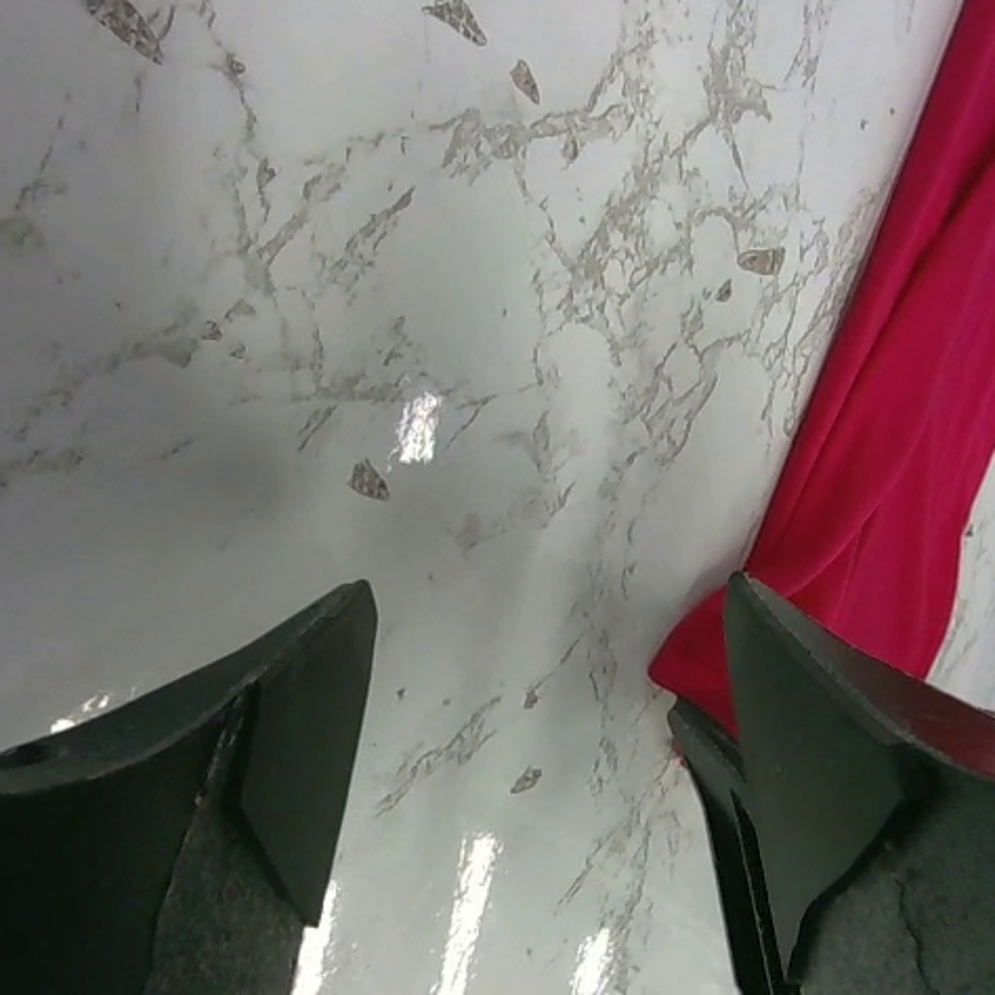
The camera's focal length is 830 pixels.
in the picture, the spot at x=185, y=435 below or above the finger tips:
above
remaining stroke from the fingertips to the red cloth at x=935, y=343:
7 inches
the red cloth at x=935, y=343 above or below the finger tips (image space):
above
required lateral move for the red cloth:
right
